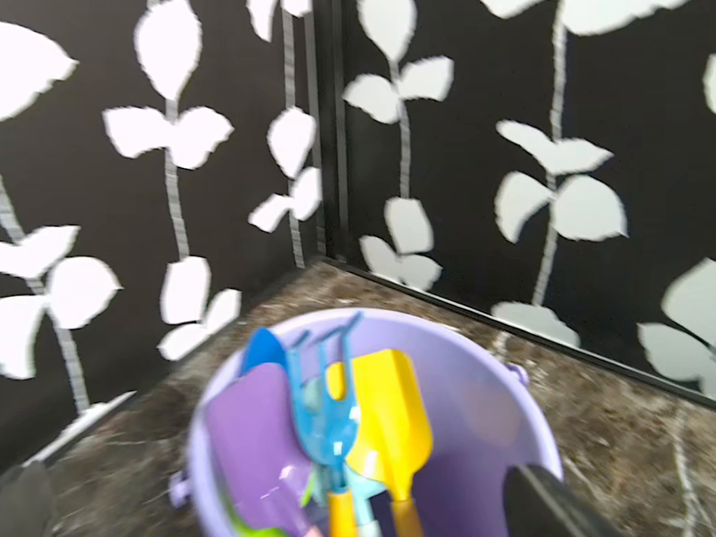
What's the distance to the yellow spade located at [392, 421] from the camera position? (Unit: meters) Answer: Measured from the camera, the yellow spade located at [392, 421] is 0.382 meters away.
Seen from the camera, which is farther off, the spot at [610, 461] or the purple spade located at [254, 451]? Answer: As for the spot at [610, 461] and the purple spade located at [254, 451], the farther away is the spot at [610, 461].
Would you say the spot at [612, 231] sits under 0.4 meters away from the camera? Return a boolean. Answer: false
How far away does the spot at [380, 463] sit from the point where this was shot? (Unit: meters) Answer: Relative to the camera, the spot at [380, 463] sits at a depth of 0.376 meters.
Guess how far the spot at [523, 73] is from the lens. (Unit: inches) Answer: The spot at [523, 73] appears at a camera distance of 23.0 inches.
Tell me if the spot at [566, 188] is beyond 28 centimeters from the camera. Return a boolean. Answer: true
